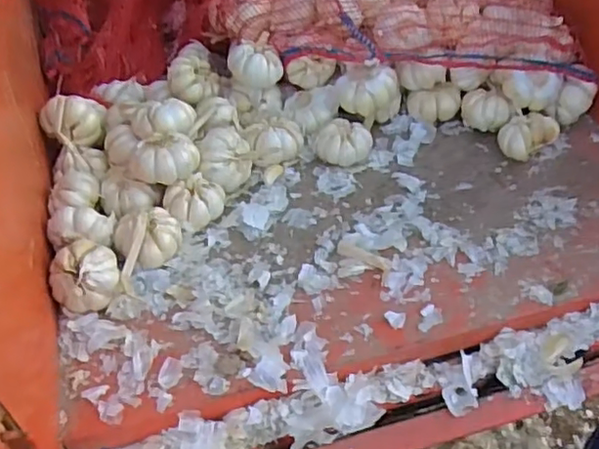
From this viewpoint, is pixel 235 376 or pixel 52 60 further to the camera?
pixel 52 60

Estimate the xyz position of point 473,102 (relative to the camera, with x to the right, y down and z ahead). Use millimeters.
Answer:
(194, -136, 687)

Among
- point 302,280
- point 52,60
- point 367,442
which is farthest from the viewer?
point 52,60

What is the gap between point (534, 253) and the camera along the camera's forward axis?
0.566 meters

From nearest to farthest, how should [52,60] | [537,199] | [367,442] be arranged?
1. [367,442]
2. [537,199]
3. [52,60]

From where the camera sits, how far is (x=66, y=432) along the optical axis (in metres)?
0.456

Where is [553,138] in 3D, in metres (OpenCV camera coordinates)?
(0.272, -0.093, 0.661)

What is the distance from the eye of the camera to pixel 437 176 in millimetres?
658

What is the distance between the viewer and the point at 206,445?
46.6 centimetres

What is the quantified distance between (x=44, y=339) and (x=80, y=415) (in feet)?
0.241

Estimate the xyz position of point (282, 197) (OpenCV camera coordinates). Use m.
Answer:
(-0.017, -0.028, 0.636)

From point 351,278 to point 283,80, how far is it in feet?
0.907

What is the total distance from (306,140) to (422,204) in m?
0.147

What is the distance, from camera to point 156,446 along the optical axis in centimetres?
46.8

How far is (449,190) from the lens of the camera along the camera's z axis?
639 millimetres

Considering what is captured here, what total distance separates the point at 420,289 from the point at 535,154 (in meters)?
0.234

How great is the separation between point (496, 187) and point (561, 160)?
0.086 meters

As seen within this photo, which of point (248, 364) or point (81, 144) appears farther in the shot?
point (81, 144)

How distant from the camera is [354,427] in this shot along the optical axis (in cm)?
47.8

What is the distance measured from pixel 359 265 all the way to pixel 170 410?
0.206m

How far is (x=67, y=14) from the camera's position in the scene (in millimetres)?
722

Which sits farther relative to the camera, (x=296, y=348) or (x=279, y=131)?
(x=279, y=131)

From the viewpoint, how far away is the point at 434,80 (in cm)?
69.3
